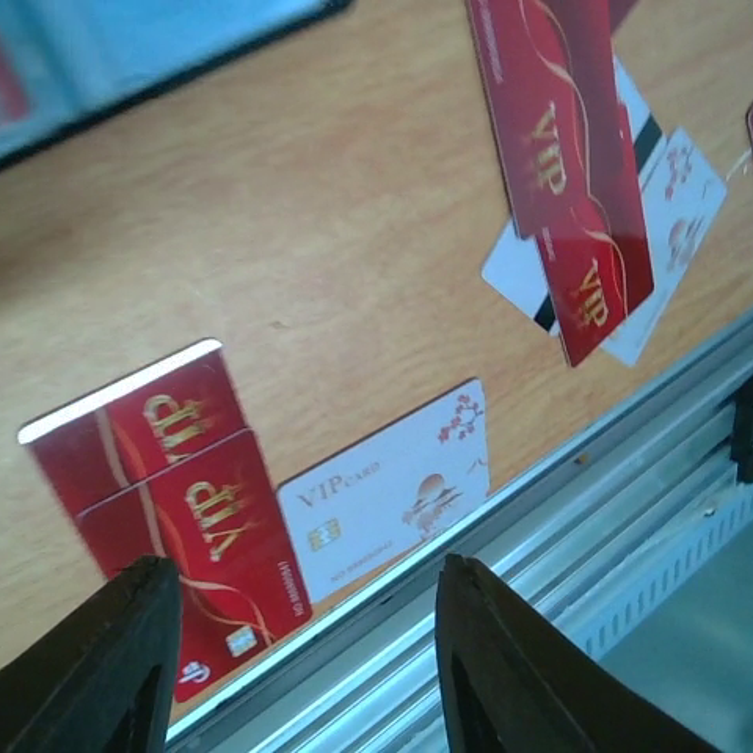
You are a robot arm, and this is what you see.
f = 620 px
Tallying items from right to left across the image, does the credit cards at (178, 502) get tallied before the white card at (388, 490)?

no

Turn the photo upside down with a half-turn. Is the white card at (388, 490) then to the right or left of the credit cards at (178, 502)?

left

